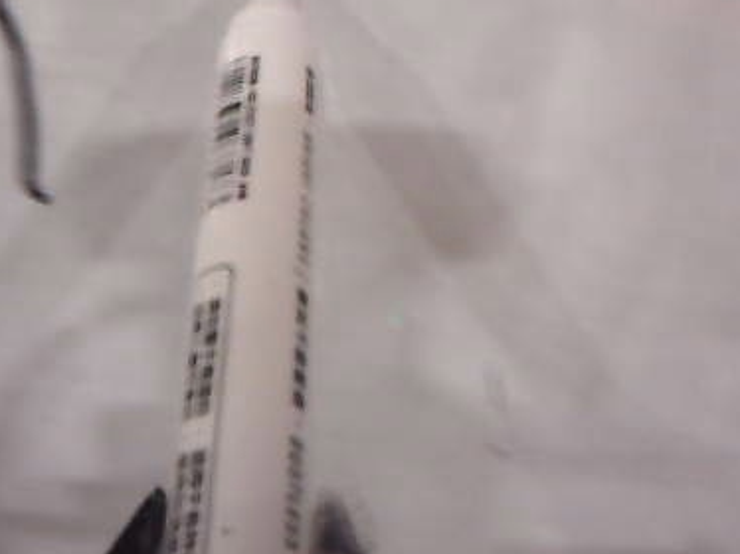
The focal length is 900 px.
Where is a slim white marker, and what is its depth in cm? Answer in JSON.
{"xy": [246, 293], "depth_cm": 10.3}
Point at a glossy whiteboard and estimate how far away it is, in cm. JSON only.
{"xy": [626, 95], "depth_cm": 15.4}
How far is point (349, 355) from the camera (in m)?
0.181
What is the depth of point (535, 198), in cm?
16.4
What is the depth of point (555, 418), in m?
0.185
